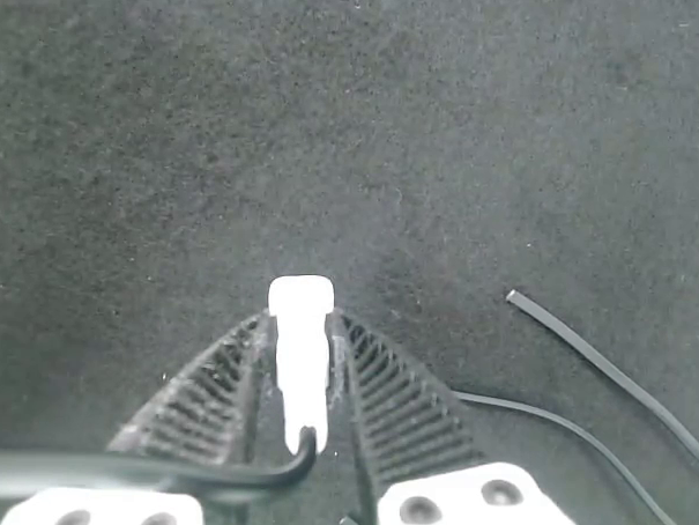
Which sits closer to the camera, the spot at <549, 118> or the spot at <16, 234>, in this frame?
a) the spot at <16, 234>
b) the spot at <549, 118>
a)
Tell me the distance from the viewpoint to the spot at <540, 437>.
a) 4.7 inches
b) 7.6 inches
b)
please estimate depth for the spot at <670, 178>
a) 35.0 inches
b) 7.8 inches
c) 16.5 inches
b)
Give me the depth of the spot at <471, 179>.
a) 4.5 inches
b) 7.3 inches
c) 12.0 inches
b)
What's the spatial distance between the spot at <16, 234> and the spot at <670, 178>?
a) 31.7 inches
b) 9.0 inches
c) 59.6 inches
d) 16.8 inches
b)
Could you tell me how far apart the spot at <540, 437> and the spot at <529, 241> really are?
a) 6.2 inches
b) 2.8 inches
b)
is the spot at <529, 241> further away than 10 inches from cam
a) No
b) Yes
a)
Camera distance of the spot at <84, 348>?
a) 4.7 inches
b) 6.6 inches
b)
